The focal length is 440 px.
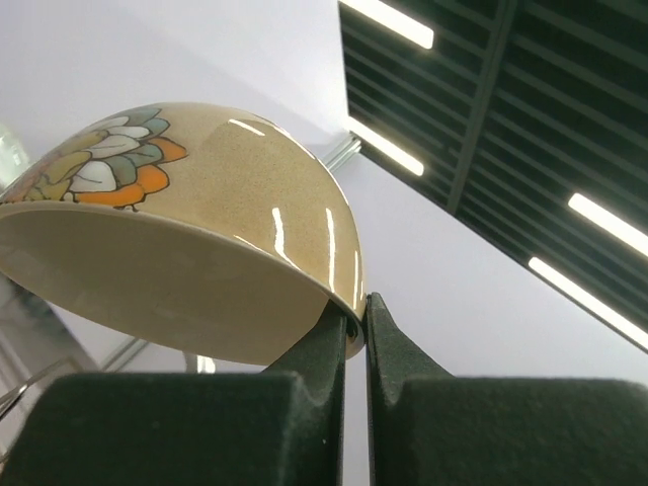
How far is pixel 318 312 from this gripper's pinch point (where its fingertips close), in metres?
0.030

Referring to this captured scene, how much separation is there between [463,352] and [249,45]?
25.97 inches

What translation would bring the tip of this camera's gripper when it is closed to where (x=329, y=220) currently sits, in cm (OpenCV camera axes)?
(-1.0, -2.6, -2.7)

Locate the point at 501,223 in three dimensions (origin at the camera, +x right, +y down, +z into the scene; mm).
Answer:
(1118, -124, 2665)

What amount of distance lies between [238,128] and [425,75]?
7.691 ft

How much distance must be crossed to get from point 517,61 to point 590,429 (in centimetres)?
208.9

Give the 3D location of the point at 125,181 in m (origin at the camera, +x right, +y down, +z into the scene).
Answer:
(-0.044, -0.014, 0.101)

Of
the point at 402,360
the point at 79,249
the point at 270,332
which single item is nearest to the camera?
the point at 402,360

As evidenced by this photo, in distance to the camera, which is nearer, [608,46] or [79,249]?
[79,249]

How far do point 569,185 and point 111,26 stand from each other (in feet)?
6.928

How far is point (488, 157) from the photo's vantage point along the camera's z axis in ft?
7.632

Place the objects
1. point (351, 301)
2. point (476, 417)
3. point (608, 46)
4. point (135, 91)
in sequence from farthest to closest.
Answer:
point (608, 46) > point (135, 91) > point (351, 301) > point (476, 417)

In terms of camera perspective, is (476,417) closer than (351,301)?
Yes

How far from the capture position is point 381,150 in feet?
10.091

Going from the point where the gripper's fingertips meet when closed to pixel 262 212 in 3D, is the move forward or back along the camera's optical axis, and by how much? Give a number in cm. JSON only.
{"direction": "back", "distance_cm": 4.2}

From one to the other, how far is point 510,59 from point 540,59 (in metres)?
0.133

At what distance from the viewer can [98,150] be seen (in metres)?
0.109

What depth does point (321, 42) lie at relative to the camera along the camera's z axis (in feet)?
2.533

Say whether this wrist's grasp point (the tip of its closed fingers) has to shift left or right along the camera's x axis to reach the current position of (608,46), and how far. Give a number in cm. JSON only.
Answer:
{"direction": "right", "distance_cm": 100.2}

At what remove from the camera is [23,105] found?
0.497 meters

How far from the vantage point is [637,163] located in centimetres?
170.3

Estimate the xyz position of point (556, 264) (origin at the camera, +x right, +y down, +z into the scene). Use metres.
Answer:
(1.424, 0.133, 2.561)

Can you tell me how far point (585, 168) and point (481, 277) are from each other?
1.401 metres

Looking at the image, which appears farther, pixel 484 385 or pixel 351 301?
pixel 351 301

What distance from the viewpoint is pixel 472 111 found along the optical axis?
214.2 centimetres

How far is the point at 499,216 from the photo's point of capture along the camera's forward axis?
2632 millimetres

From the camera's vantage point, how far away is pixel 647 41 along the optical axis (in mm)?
1378
